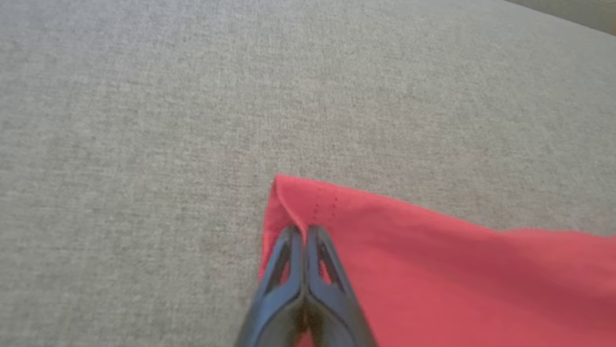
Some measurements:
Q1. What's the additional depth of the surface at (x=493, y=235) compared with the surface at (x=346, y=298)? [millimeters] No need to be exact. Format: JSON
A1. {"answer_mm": 43}

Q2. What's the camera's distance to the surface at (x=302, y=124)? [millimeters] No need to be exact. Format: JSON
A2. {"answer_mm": 141}

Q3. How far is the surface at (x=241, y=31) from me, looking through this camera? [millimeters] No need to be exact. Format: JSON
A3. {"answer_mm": 165}

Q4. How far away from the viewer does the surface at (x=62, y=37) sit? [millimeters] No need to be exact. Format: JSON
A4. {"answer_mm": 140}

